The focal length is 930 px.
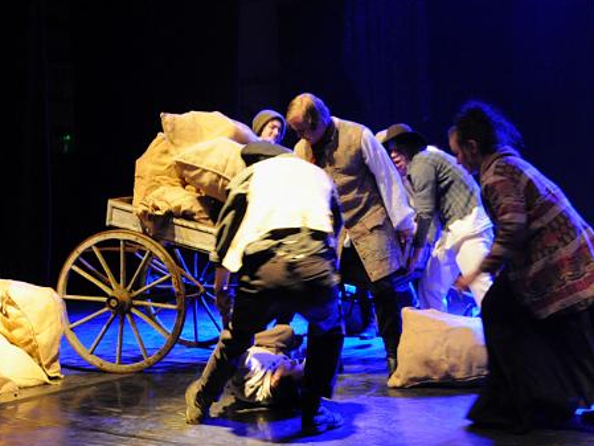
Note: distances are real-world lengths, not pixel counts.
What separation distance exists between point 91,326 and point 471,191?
3.57 meters

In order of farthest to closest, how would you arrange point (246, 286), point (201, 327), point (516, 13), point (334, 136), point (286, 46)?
point (286, 46) → point (516, 13) → point (201, 327) → point (334, 136) → point (246, 286)

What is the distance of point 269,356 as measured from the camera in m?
4.14

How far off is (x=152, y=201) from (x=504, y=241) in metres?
2.07

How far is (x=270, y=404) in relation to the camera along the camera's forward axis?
399 cm

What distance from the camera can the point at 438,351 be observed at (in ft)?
14.2

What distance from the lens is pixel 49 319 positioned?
15.9 feet

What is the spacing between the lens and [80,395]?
4524 millimetres

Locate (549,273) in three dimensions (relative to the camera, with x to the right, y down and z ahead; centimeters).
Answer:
(94, 19, 343)

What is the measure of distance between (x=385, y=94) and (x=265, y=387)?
5.34 m

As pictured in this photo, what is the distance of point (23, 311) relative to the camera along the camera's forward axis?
4754 millimetres

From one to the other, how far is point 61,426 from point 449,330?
1.77 metres

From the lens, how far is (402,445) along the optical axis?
11.0ft

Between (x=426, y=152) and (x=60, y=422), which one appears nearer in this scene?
(x=60, y=422)

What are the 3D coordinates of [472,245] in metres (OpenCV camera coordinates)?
(0.98, 0.12, 5.16)

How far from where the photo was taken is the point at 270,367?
13.3ft

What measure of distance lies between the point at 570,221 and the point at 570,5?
206 inches

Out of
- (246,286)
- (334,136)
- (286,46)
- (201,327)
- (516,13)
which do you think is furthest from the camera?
(286,46)

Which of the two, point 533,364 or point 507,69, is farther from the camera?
point 507,69

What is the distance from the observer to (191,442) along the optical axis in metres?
3.54

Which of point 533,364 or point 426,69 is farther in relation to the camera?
point 426,69

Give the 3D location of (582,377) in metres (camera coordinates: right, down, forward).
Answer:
(1.06, 0.57, 3.45)

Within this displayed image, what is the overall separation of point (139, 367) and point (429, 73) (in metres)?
5.14
